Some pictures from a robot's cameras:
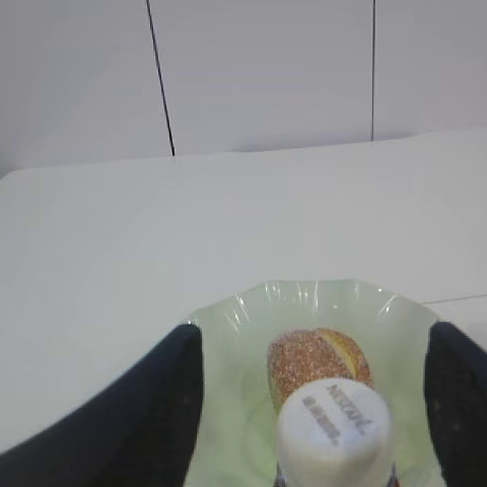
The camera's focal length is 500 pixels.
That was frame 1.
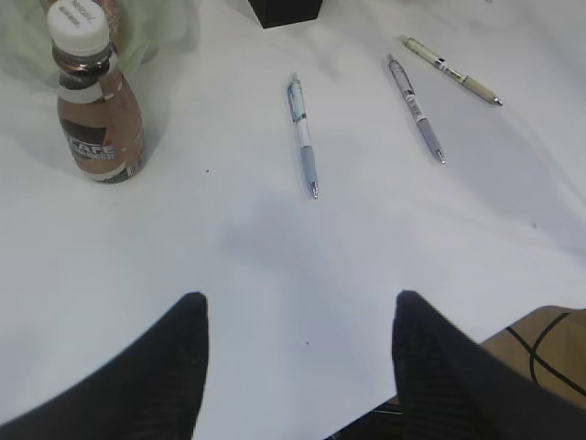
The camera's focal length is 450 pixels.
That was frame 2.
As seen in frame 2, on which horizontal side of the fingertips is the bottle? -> left
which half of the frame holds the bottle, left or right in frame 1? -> right
